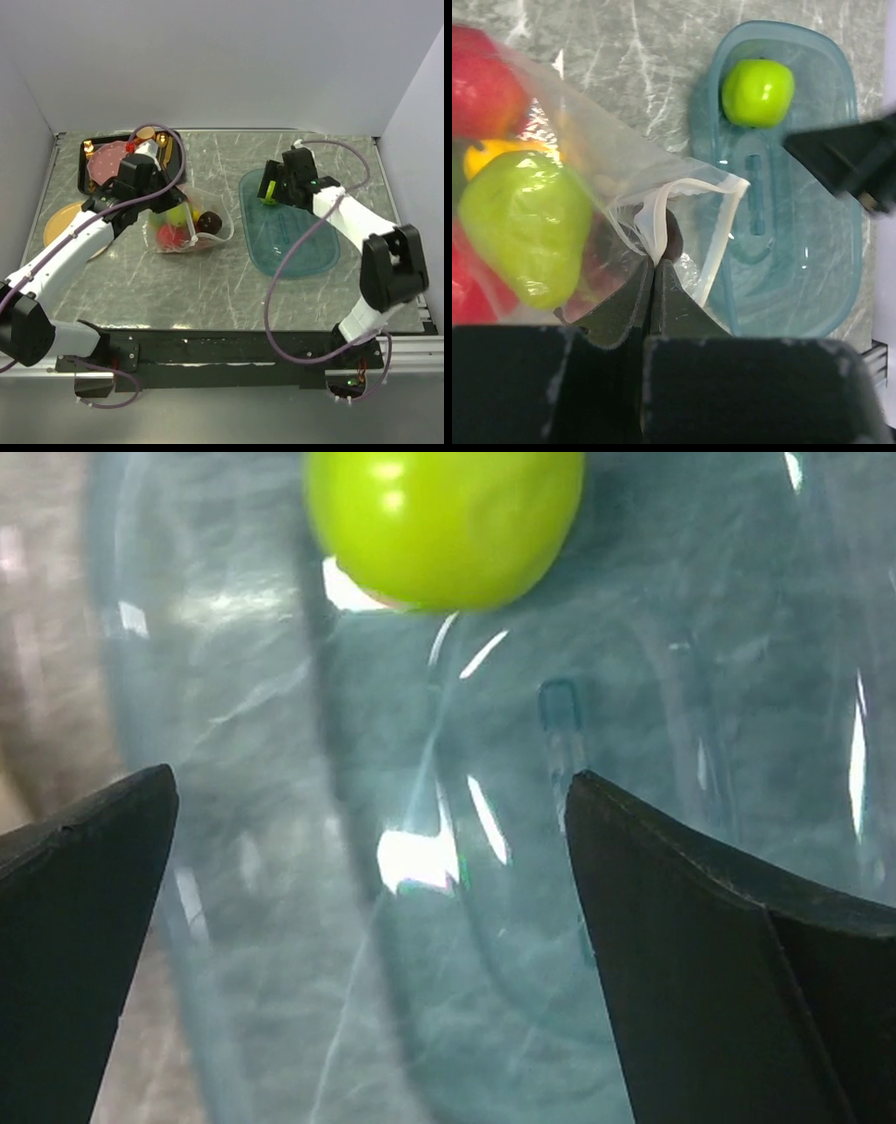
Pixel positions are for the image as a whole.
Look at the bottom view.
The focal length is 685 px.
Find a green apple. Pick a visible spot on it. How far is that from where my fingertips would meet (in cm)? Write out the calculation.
Where the fingertips would meet: pixel (365, 788), depth ≈ 14.9 cm
Green apple: pixel (443, 477), depth ≈ 17.1 cm
Forward = object depth - fingertip depth = 17.1 - 14.9 = 2.2 cm
Right of the fingertips ≈ 1.9 cm
Down from the fingertips ≈ -7.5 cm
Distance = √(forward² + right² + down²) = √(2.2² + 1.9² + (-7.5)²) = 8.0 cm
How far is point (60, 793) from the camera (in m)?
0.322
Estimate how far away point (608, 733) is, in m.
0.240
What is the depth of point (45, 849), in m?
0.097
